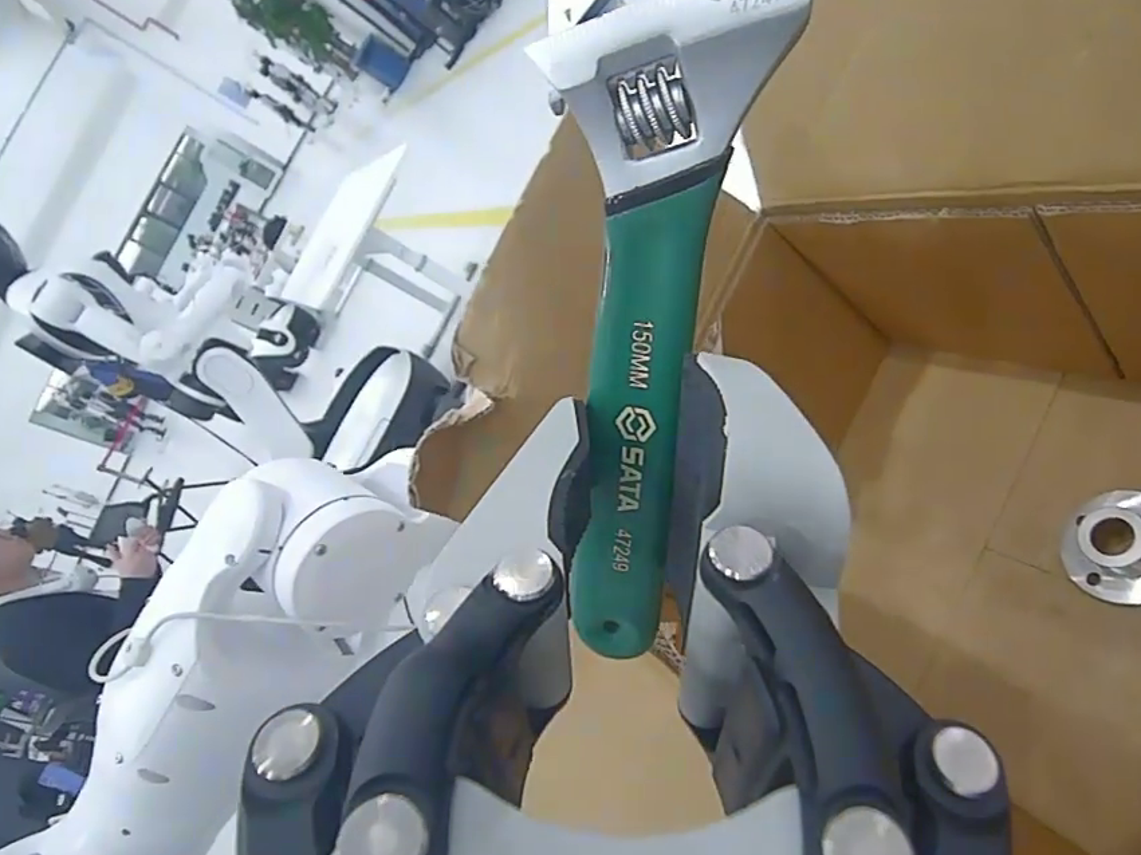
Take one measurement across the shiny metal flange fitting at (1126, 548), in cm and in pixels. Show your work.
Real span ≈ 5.7 cm
Opposite edges: (1126, 489), (1126, 605)
Span in pixels = 605 - 489 = 116 px
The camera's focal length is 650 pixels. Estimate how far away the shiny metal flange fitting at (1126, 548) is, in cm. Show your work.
Distance = focal length × real span / span in pixels = 650 × 5.7 / 116 = 31.9 cm
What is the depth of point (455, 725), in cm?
7.0
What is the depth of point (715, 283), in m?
0.36
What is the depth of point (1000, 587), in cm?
34.0
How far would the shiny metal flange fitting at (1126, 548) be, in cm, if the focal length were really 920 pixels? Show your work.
Distance = focal length × real span / span in pixels = 920 × 5.7 / 116 = 45.2 cm
